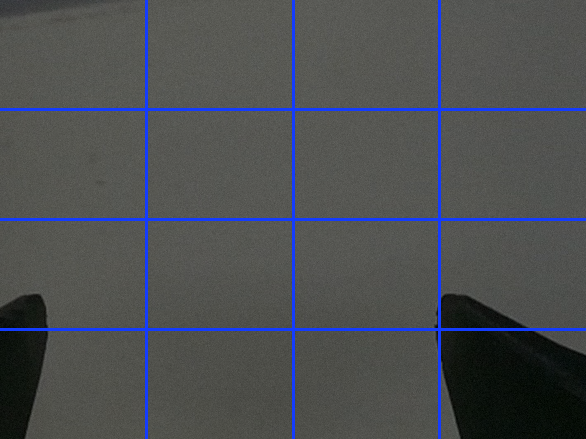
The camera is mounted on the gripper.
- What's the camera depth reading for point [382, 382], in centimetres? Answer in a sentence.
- Point [382, 382] sits about 44.0 centimetres away.
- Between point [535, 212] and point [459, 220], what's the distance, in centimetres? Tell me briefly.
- Estimated: 5.3 centimetres.
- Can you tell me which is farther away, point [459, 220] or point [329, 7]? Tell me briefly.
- Point [329, 7], by depth.
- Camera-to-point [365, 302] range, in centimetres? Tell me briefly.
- Estimated at 46.8 centimetres.
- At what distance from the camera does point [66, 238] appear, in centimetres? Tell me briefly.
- 53.0 centimetres or so.
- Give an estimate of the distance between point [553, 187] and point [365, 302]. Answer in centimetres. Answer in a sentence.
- My estimate is 16.3 centimetres.
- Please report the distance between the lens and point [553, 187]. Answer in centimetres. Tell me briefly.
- 48.7 centimetres or so.
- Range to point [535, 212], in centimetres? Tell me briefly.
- Somewhere near 48.1 centimetres.
